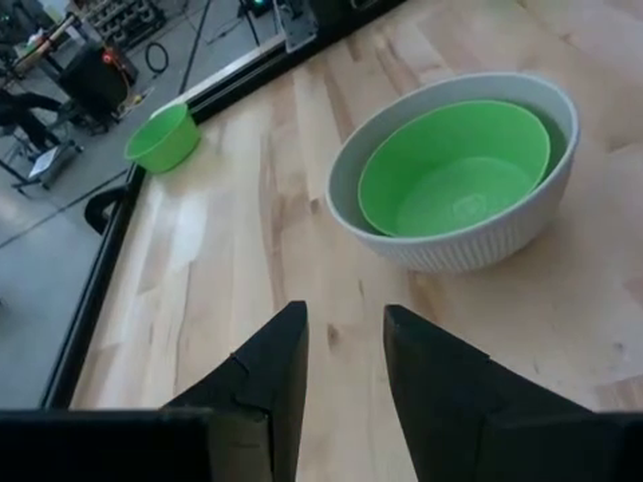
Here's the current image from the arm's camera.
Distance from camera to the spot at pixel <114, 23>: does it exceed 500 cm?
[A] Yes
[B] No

[B] No

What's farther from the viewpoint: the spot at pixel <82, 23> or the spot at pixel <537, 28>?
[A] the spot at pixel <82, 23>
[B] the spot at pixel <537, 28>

[A] the spot at pixel <82, 23>

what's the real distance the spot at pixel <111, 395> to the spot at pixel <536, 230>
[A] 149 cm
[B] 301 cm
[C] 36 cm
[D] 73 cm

[C] 36 cm

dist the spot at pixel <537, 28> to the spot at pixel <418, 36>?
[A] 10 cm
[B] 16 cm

[B] 16 cm

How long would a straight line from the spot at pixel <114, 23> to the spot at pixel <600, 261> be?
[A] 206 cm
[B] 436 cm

[B] 436 cm

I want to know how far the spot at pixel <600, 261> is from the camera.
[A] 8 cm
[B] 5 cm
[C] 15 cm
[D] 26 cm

[D] 26 cm

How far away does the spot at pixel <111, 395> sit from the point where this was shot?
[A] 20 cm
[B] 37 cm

[B] 37 cm

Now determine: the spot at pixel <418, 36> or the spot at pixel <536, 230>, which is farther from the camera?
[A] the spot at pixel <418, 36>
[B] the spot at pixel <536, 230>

[A] the spot at pixel <418, 36>

